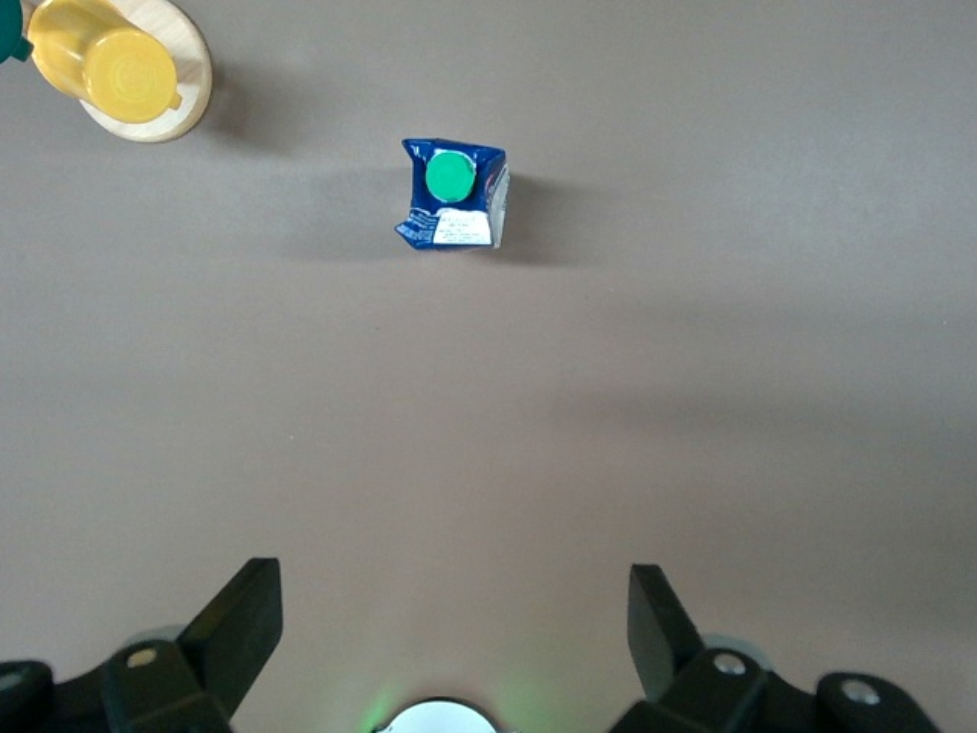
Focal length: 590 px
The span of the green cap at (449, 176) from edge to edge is 3cm.
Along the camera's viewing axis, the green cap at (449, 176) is 38cm out.
